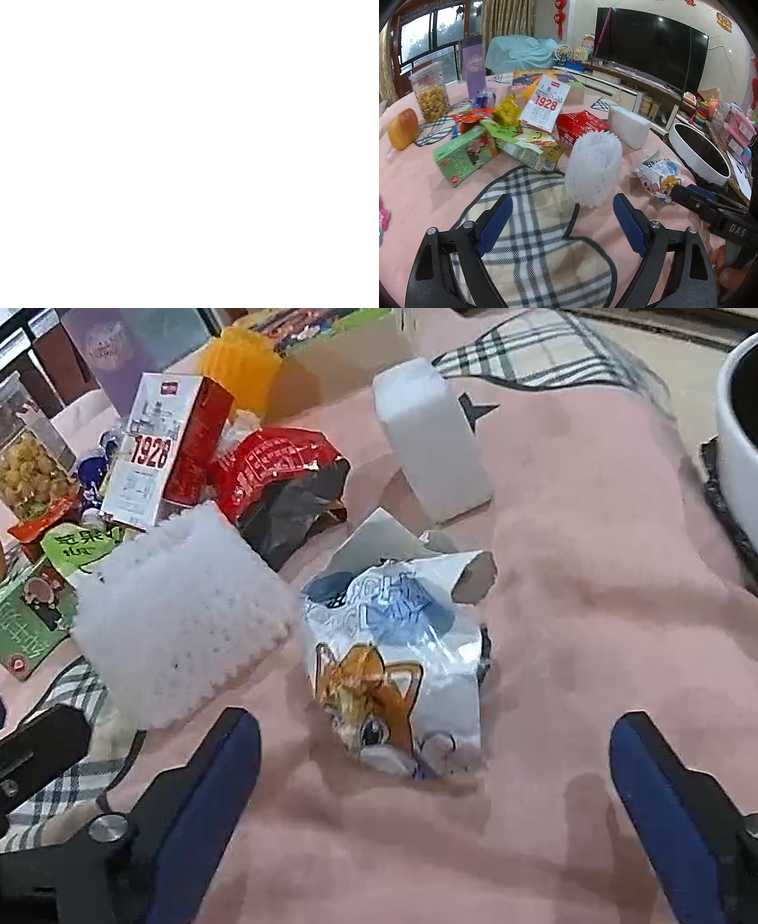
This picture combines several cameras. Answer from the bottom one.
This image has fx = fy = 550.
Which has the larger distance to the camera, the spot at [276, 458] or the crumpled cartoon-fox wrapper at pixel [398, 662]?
spot at [276, 458]
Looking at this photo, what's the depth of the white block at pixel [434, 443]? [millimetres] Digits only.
189
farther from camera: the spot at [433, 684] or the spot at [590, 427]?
spot at [590, 427]
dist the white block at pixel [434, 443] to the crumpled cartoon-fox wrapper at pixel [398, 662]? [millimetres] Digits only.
92
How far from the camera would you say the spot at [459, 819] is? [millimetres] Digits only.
134
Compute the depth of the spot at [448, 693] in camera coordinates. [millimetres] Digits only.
127
